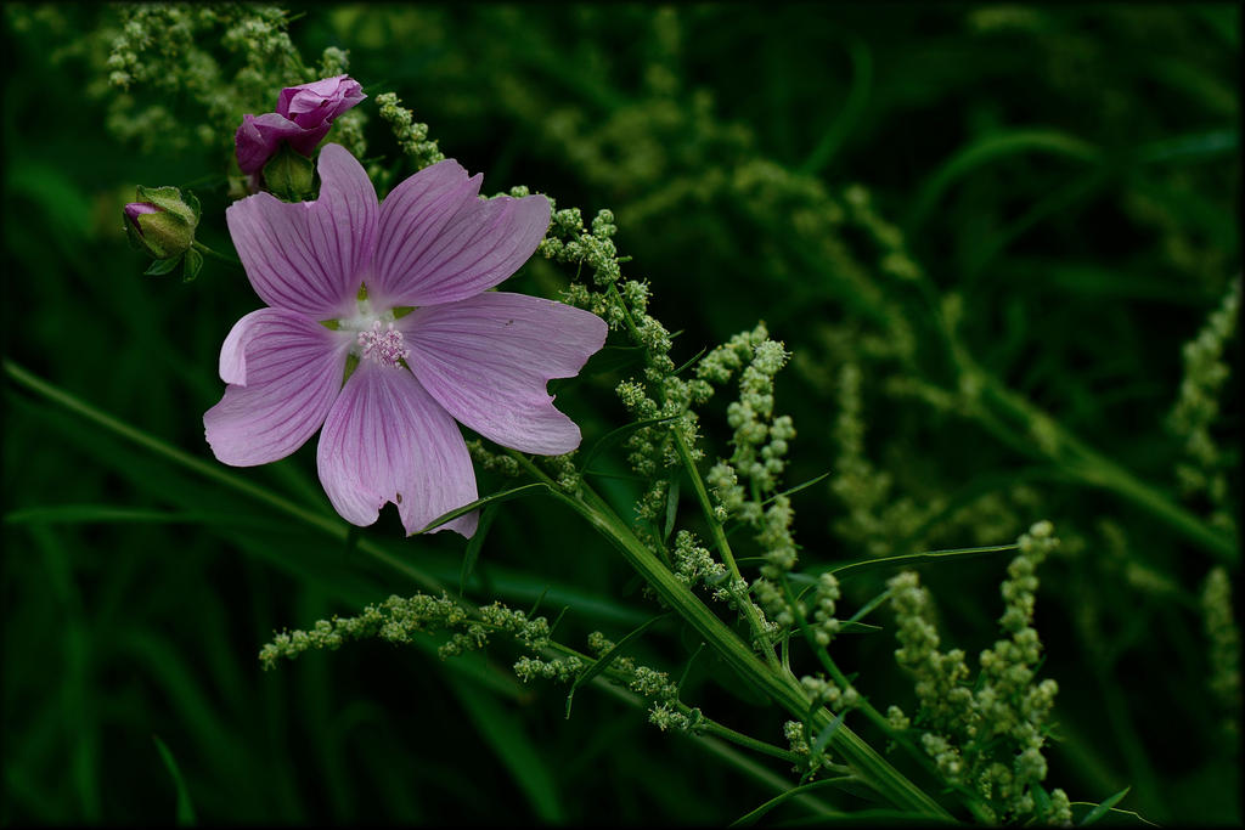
Distance of the pink flower located at (394, 339) from the lens? Reply in plain English. Answer: Somewhere near 258mm.
Using depth, how far is the green stem located at (742, 653) from the tiny green flower bud cluster located at (644, 334)? Reply in plain English. Answer: Best guess: 47mm.
quick q: the tiny green flower bud cluster located at (644, 334) under 100mm from the cam? Answer: no
If I drew a straight line from the surface at (675, 436) to the pink flower located at (394, 339), how long would it be? Reply in plain English. Answer: About 51mm apart.
What's the as-the-crow-flies distance from the pink flower petal located at (505, 363) to the green leaf located at (918, 558)? Reply in plain English. Answer: I'd say 69mm.
Is the green stem located at (742, 653) more than 110mm from where the picture was taken? Answer: yes
